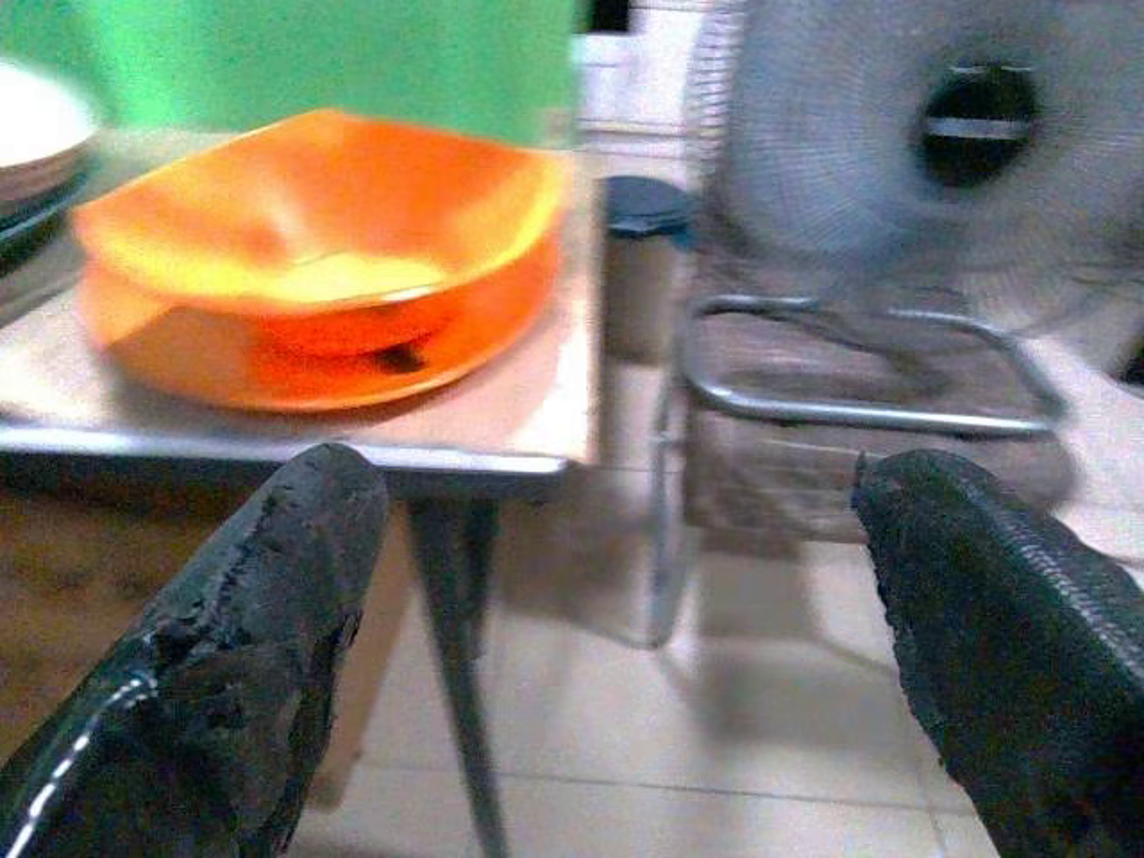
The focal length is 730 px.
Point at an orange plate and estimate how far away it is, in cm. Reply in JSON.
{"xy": [328, 210], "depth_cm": 39.4}
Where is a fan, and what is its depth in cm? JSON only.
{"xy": [932, 159], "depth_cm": 60.6}
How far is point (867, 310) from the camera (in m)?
0.828
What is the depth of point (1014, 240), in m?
0.637
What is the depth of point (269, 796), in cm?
6.6
